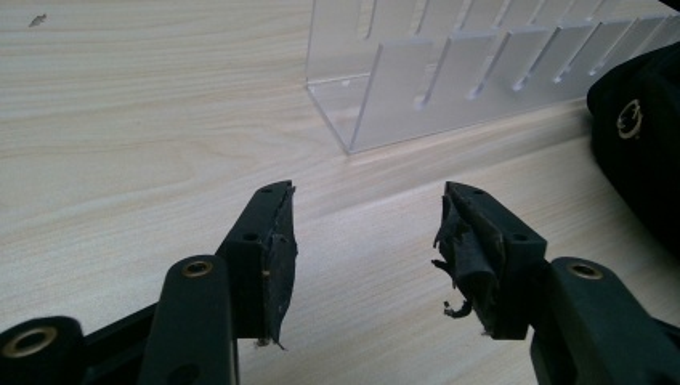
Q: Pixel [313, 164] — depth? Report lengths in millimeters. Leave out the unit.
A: 193
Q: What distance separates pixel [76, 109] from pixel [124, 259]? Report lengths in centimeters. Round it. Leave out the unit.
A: 10
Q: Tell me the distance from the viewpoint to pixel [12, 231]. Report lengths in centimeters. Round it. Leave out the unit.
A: 14
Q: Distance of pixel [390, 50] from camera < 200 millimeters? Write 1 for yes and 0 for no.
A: 1
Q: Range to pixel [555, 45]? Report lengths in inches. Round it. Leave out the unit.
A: 8
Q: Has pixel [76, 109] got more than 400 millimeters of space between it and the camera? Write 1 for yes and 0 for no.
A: 0
